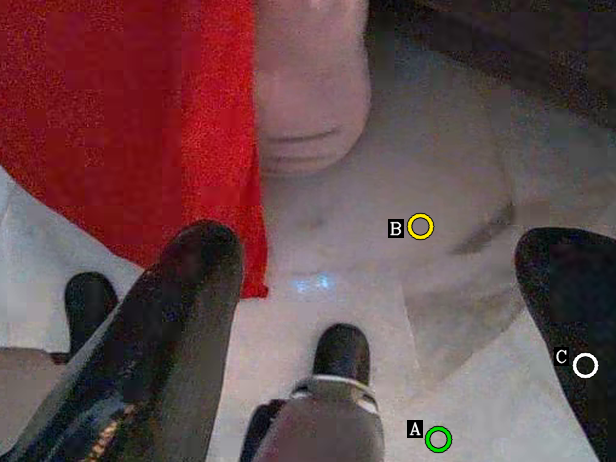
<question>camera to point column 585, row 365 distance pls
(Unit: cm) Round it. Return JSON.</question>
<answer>{"value_cm": 8}</answer>
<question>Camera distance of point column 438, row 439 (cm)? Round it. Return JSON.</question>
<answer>{"value_cm": 60}</answer>
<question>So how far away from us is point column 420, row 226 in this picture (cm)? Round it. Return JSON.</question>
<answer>{"value_cm": 61}</answer>
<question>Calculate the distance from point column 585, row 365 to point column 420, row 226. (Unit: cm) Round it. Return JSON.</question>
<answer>{"value_cm": 55}</answer>
